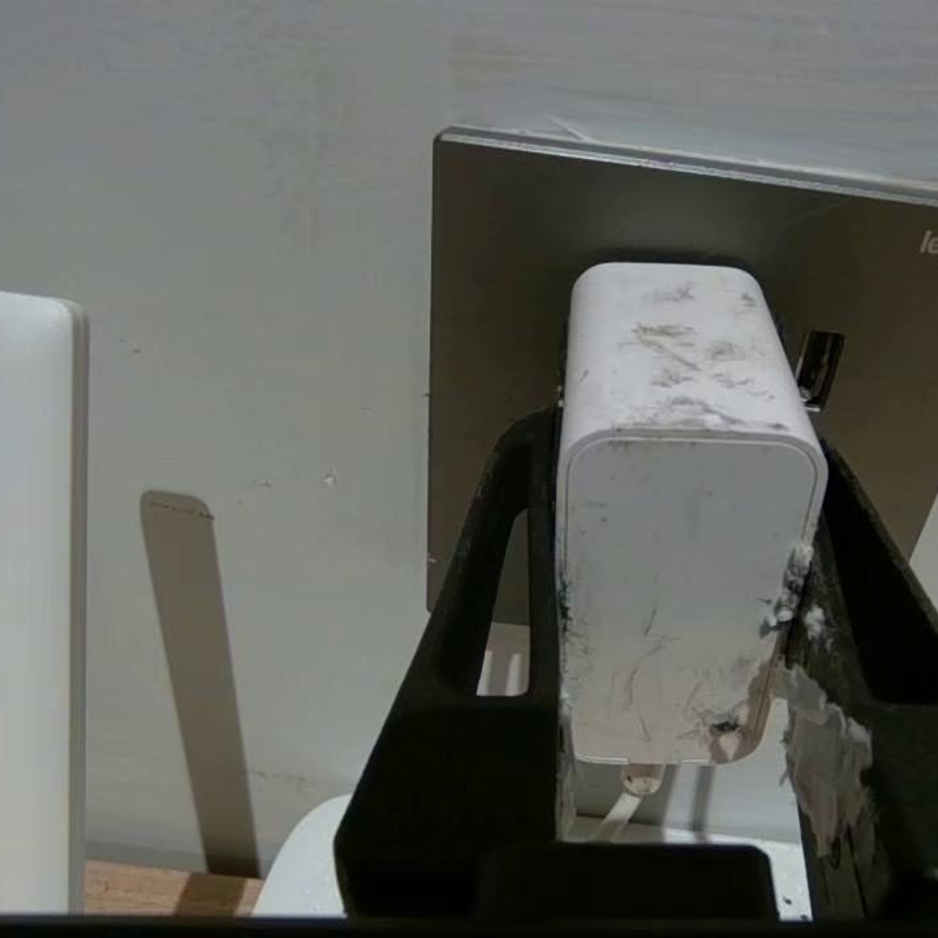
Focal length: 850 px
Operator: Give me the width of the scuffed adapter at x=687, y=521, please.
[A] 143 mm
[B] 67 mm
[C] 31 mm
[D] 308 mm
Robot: C
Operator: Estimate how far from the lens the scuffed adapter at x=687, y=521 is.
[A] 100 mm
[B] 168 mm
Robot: A
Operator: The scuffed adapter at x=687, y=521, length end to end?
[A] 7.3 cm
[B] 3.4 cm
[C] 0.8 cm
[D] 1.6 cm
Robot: A
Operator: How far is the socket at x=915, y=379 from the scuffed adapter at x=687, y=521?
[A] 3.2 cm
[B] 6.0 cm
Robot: B
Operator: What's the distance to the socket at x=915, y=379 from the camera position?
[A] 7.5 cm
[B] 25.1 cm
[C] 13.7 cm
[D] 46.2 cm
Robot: C
